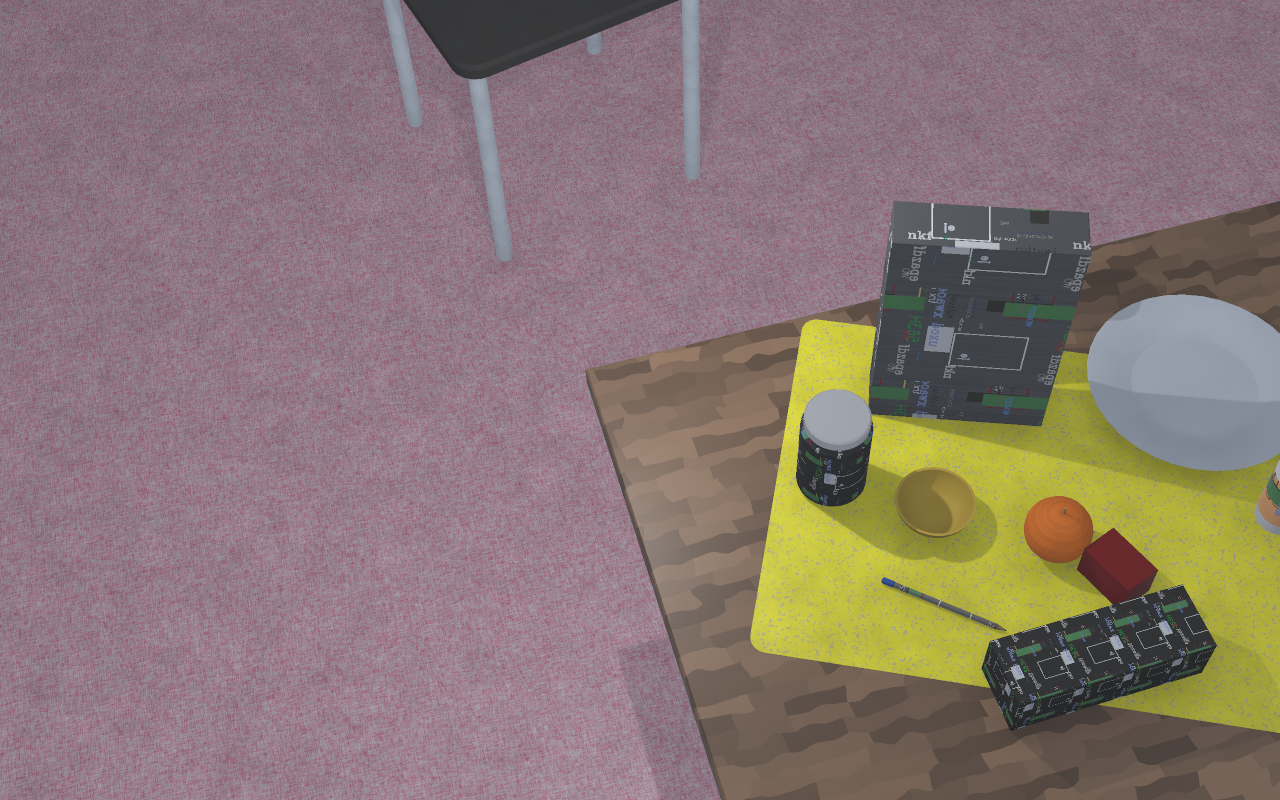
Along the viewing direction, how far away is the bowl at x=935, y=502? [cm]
179 cm
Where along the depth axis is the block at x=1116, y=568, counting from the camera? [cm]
169 cm
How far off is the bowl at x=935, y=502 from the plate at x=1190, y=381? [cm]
34 cm
